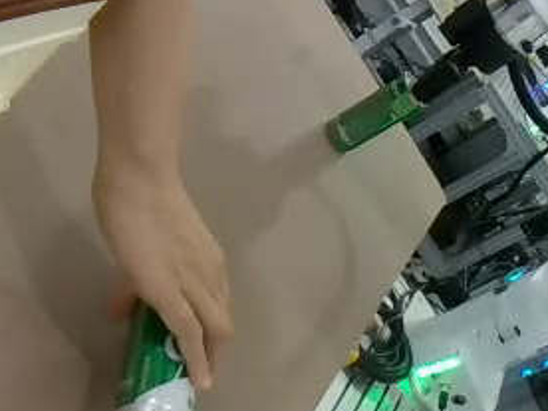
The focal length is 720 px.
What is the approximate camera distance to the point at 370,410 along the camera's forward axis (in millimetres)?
1055

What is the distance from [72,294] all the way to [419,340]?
78.4 cm

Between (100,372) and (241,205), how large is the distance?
353mm

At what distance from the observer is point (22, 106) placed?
0.62 metres

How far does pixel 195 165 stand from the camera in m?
0.80

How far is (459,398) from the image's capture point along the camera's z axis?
118.8 centimetres

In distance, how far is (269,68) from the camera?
1111 mm

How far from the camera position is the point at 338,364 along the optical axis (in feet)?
2.78

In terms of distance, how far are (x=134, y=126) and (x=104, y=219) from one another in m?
0.07

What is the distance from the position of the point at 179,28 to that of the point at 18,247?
206mm

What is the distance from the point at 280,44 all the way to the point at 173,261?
2.438 feet

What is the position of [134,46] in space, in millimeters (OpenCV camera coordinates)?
(-99, -111, 491)

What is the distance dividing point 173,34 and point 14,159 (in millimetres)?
183

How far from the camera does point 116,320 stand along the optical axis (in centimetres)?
58.9

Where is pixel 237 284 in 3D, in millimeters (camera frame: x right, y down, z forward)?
(-39, 82, 754)

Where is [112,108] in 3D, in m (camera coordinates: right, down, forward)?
(-0.116, -0.070, 0.505)

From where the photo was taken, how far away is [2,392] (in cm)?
46.7

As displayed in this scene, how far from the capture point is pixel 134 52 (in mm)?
492
